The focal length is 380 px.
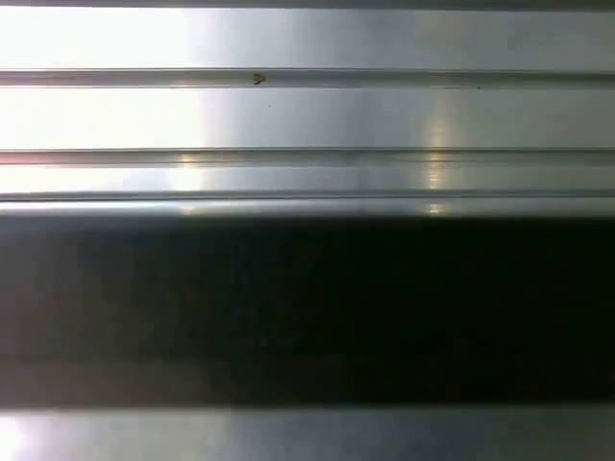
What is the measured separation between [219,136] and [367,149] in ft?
0.26

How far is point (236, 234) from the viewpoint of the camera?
0.21 metres

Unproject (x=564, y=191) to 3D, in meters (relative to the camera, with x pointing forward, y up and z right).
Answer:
(0.201, 0.023, 0.138)

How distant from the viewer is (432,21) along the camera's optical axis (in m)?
0.20

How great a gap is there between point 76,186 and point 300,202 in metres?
0.12

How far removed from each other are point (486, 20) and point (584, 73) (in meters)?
0.06

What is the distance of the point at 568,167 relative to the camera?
0.662 ft

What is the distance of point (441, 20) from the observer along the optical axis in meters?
0.20

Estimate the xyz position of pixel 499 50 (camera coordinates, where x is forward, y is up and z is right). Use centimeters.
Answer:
(19.7, 9.7, 10.1)

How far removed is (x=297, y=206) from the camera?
8.10 inches

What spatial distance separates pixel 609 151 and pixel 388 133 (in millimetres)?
119

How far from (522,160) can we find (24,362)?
273mm

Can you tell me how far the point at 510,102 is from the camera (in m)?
0.20

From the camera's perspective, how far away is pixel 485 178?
201 mm

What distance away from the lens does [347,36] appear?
196mm

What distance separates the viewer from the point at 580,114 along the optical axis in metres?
0.20

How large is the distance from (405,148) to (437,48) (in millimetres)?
54

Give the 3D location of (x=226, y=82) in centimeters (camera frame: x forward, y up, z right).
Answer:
(19.7, 7.9, -4.1)
